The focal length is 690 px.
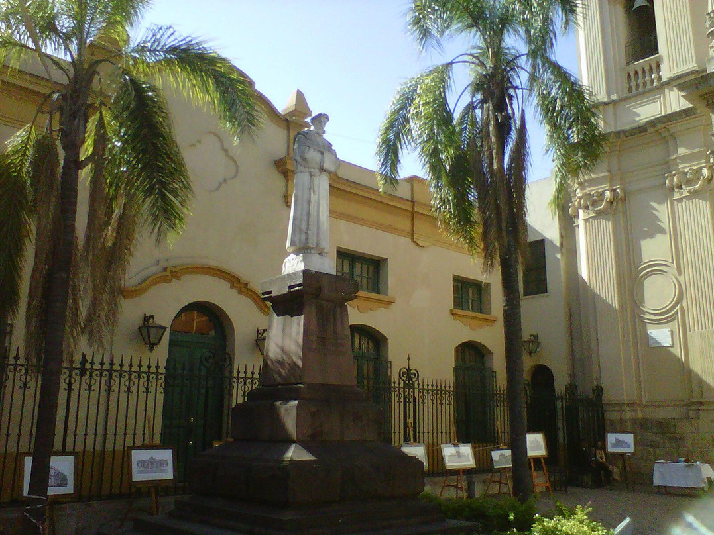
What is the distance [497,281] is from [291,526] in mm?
14577

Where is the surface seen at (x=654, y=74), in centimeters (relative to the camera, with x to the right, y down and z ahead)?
(731, -475, 1701)

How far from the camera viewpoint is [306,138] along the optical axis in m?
8.53

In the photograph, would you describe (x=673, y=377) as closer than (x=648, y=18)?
Yes

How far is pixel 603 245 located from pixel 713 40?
5.38 meters

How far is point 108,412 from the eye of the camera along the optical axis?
11.0 m

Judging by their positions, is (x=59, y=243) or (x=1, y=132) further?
(x=1, y=132)

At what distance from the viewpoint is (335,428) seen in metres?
7.39

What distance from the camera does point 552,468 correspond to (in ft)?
56.4

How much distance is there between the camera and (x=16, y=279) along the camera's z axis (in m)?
8.72

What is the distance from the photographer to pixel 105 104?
958 cm

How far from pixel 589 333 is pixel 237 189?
31.6 ft

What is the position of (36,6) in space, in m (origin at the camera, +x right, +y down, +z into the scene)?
(-4.05, -3.29, 8.74)

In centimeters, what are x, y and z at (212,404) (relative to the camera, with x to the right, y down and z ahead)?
(-275, 260, 1318)

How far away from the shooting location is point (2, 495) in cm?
1031

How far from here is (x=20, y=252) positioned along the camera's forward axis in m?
8.69

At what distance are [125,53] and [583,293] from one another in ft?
44.6

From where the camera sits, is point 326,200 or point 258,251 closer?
point 326,200

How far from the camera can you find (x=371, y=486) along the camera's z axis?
7.14m

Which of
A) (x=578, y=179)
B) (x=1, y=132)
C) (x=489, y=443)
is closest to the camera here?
(x=1, y=132)

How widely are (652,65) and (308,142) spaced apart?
12.2 metres

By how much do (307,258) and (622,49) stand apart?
13.5 m

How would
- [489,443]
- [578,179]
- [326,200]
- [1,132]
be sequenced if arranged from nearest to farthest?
[326,200] → [1,132] → [578,179] → [489,443]
